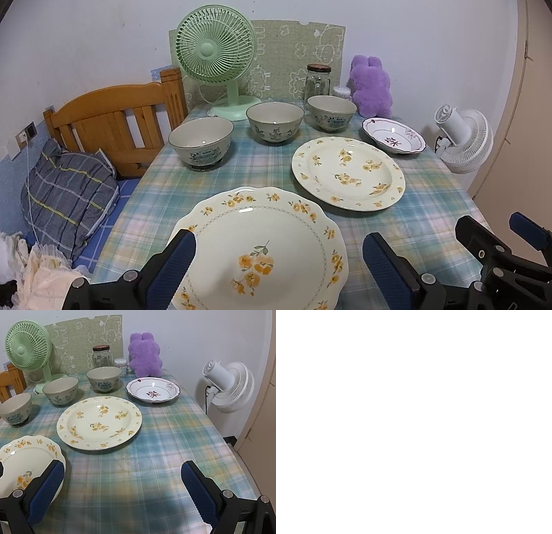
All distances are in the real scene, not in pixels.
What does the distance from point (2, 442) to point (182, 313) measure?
3.004ft

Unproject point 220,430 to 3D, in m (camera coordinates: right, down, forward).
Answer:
(0.718, 0.077, 1.177)

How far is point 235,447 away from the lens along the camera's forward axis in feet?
4.113

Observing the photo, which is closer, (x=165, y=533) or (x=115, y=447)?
(x=165, y=533)

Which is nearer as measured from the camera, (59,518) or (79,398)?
(59,518)

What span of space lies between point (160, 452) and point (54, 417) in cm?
32.2

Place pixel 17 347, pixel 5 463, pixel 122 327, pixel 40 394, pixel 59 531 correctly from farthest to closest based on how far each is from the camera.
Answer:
pixel 122 327 → pixel 40 394 → pixel 17 347 → pixel 5 463 → pixel 59 531

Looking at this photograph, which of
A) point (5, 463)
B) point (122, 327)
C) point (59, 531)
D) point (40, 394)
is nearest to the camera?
point (59, 531)

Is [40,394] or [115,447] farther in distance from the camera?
[40,394]

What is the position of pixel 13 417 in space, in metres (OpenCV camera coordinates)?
(-0.347, -0.012, 0.315)

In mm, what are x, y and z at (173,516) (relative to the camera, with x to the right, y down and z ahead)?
(61, 154, 207)

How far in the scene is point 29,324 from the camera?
1.107ft

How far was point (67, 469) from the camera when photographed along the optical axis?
272mm

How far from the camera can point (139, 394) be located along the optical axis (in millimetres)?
503

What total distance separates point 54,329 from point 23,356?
0.805 ft

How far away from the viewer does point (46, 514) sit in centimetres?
18.9

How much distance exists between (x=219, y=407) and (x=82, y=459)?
681 millimetres

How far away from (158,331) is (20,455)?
29.35 inches

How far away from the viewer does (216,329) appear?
2.139 ft

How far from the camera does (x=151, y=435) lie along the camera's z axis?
0.361 meters

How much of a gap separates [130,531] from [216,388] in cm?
73.3

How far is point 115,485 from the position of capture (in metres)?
0.254

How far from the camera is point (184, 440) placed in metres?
0.348
